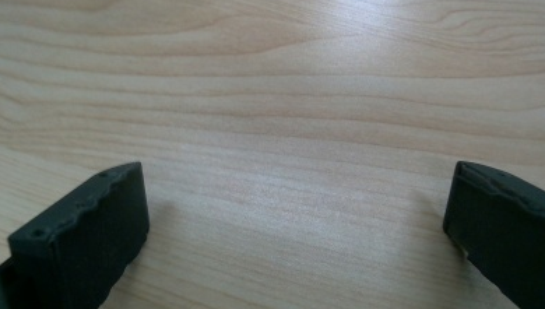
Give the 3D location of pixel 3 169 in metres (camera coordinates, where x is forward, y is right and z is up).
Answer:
(0.104, -0.094, -0.005)

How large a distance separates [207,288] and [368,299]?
46 mm

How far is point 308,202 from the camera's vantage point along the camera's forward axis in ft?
0.325

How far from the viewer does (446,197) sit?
3.94 inches

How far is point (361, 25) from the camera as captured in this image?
0.135m

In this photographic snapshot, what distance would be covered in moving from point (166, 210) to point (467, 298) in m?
0.094

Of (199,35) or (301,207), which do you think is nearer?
(301,207)

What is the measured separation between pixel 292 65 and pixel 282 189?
54 millimetres

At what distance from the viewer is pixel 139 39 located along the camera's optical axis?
13.1 centimetres

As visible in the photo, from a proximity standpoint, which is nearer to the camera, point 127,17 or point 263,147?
point 263,147

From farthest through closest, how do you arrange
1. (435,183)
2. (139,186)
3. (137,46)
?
(137,46)
(435,183)
(139,186)

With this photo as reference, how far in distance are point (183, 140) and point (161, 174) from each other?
1.4cm

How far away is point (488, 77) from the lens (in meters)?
0.122

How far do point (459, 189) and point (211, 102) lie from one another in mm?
86

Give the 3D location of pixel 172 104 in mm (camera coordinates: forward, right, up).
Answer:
(116, -38, 19)

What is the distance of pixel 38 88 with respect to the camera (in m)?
0.119

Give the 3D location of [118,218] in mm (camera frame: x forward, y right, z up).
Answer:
(72, -37, -15)

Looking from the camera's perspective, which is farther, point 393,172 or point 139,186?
point 393,172

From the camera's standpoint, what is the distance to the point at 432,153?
0.352ft

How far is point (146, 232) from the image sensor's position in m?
0.093

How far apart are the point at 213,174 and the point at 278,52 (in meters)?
0.060

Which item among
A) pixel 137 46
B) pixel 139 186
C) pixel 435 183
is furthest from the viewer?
pixel 137 46

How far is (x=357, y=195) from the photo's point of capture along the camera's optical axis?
0.100 metres
